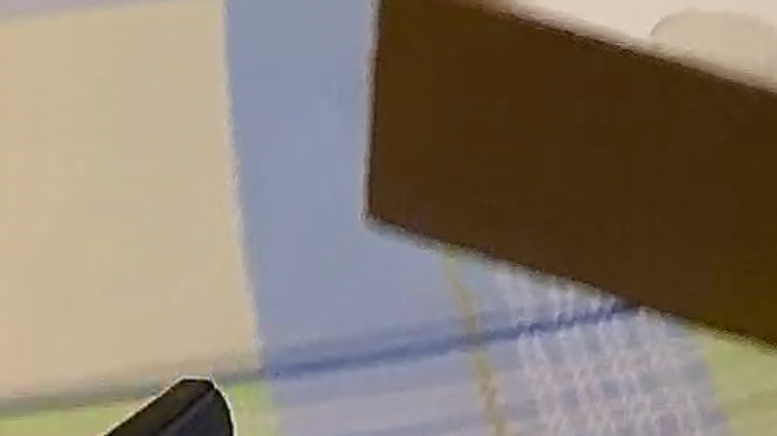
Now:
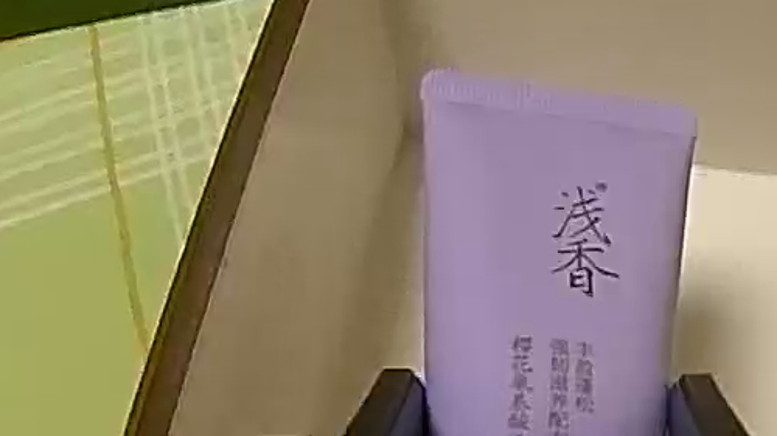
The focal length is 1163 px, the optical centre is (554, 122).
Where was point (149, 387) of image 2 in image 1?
out of view
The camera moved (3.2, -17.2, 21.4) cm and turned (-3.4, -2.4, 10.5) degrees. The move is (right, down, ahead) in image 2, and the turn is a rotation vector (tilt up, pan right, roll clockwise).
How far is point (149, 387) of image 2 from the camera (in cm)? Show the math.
Match in image 1: out of view, so can't triangulate
Estimated depth ≈ 17.0 cm
